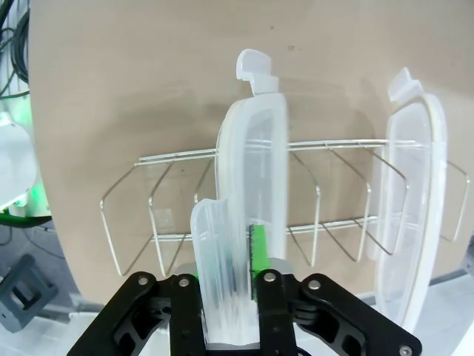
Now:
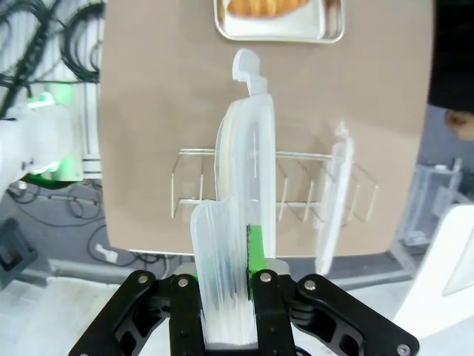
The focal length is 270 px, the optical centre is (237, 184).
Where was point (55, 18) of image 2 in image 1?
[6, 27]
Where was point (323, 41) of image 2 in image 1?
out of view
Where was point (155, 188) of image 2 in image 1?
[118, 222]
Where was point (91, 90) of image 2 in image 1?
hidden
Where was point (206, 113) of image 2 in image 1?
[171, 94]
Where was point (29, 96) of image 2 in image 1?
out of view
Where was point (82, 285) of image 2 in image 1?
hidden
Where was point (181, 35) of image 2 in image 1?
out of view
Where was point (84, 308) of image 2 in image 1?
hidden
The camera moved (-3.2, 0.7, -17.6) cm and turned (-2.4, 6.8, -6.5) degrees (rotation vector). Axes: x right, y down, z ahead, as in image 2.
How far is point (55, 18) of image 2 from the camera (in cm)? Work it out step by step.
Same point in image 1: (6, 27)
Lens distortion: too large to triangulate
Estimated depth ≈ 41.2 cm
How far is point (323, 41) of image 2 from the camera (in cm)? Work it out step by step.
Same point in image 1: out of view, so can't triangulate
Estimated depth ≈ 37.2 cm
